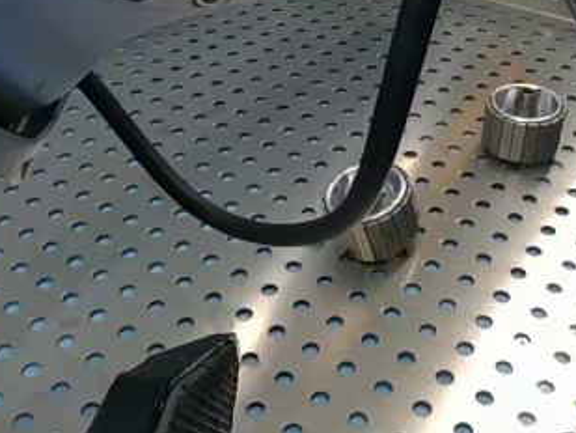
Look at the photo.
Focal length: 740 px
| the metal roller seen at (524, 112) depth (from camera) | 14 in |
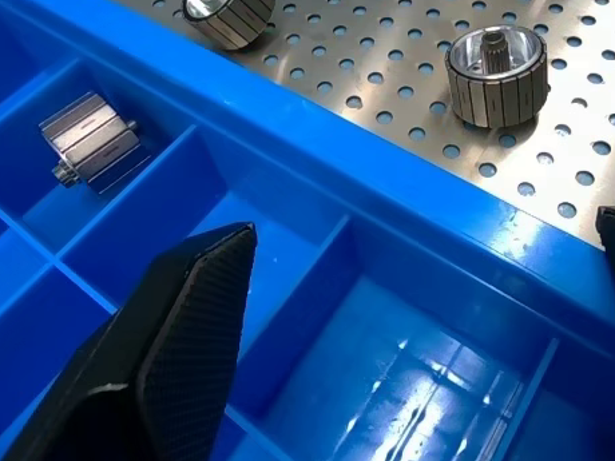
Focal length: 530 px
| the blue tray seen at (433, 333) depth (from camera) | 6 in |
